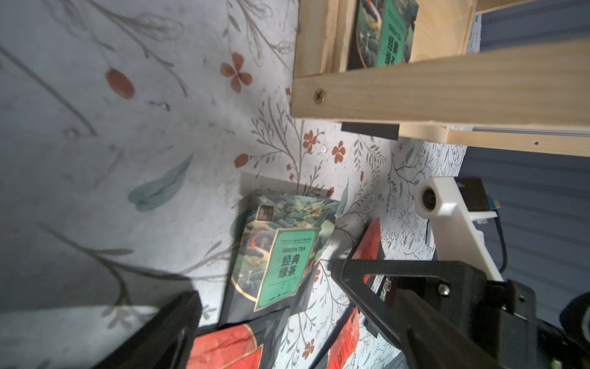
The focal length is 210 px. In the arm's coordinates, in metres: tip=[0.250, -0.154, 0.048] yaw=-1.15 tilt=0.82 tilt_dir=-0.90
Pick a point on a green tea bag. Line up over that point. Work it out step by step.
Green tea bag: at (281, 255)
Where the gripper would land: (257, 271)
Offset right in the picture ≈ 0.015 m
Offset up in the picture ≈ 0.003 m
Picture right, in the arm's axes = (cos(yaw), sin(yaw)) = (cos(-1.15), sin(-1.15)) = (0.408, -0.913)
Picture up, in the arm's axes = (-sin(yaw), cos(yaw)) = (0.913, 0.408)
Move = offset right × picture right + offset up × picture up = 0.015 × (0.408, -0.913) + 0.003 × (0.913, 0.408) = (0.009, -0.012) m
Target = tip + move = (0.250, -0.154) + (0.009, -0.012) = (0.259, -0.166) m
Distance to move = √(0.009² + (-0.012)²) = 0.015 m
Lined up before the move (within 0.02 m)? 0.015 < 0.02, so yes
